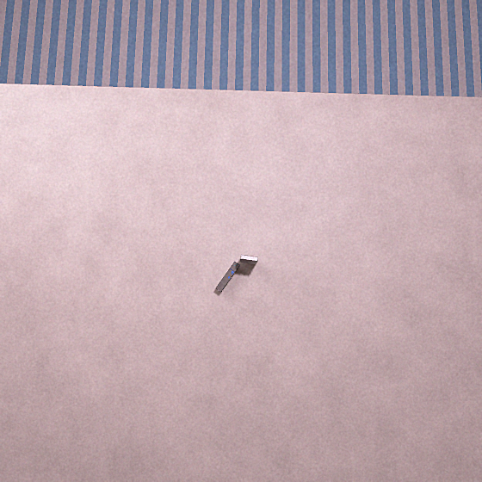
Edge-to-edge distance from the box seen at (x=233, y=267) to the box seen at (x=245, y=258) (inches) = 0.2
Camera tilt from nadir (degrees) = 8
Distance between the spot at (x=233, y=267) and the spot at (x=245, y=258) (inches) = 1.8
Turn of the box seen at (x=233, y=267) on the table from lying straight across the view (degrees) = 55
